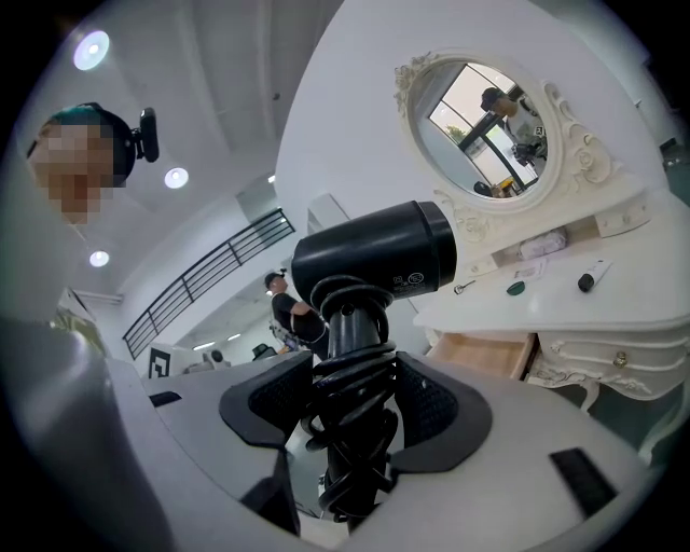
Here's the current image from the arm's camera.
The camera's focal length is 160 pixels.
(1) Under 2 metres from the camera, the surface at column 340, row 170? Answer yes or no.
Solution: yes
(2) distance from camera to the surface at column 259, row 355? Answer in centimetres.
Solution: 236.4 centimetres
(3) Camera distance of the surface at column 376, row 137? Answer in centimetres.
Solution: 70.5 centimetres
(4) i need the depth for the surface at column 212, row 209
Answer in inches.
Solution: 123.5 inches
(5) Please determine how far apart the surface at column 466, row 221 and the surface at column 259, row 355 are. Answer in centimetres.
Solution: 313.5 centimetres
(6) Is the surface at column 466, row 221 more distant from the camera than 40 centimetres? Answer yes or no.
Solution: yes
